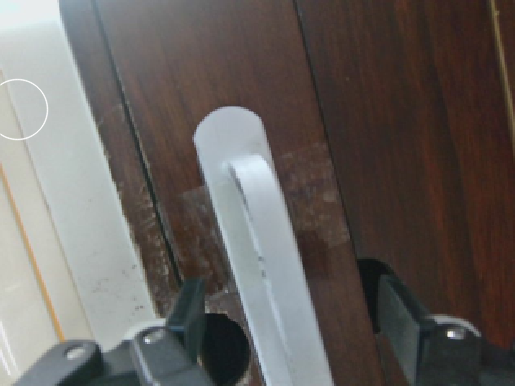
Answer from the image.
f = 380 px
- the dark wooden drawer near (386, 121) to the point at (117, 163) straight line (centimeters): 12
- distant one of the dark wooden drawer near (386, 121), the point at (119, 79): dark wooden drawer near (386, 121)
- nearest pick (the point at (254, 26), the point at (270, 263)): point at (270, 263)
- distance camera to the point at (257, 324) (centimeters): 16
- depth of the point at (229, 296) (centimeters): 16
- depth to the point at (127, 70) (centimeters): 15
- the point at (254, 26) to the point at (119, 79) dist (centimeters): 6
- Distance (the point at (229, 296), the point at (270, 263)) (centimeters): 4
